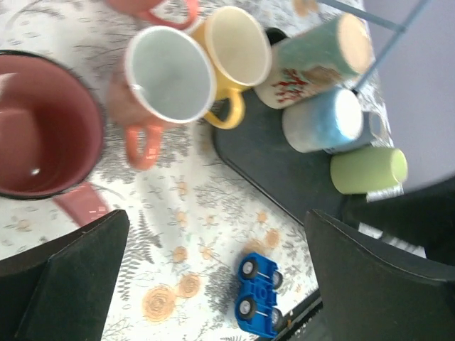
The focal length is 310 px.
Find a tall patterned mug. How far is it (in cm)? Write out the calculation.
Position in the image: (320, 58)
Endpoints: (255, 87), (368, 37)
Size in pixels = sqrt((368 - 255)^2 + (87 - 37)^2) = 124 px
Actual size: about 15.6 cm
Depth = focal length * actual size / size in pixels = 310 * 15.6 / 124 = 39.0 cm
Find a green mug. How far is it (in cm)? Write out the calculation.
Position in the image: (368, 170)
Endpoints: (364, 148), (373, 191)
Size in pixels = sqrt((373 - 364)^2 + (191 - 148)^2) = 44 px
Actual size: about 7.3 cm
Depth = focal length * actual size / size in pixels = 310 * 7.3 / 44 = 51.4 cm
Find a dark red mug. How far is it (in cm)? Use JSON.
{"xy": [16, 120], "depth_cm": 26.8}
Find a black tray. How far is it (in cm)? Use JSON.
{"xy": [288, 173], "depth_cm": 48.0}
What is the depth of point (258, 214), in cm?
43.5
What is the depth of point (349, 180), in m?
0.524
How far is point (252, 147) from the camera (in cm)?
43.8
